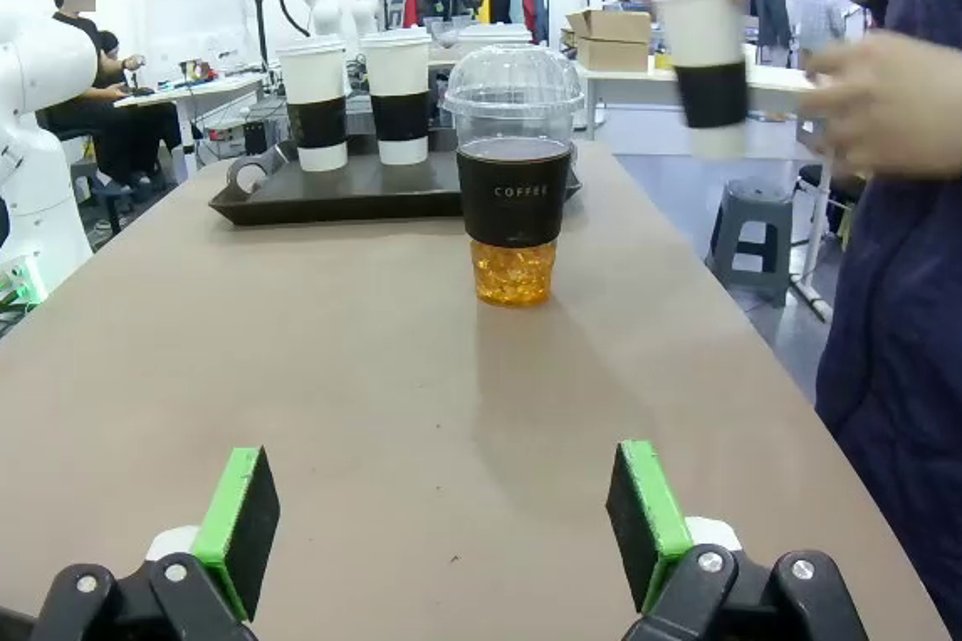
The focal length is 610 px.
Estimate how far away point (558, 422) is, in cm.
31.6
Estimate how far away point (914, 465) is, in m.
0.308
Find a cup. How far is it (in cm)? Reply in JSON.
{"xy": [313, 64], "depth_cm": 68.7}
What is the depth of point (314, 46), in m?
0.685
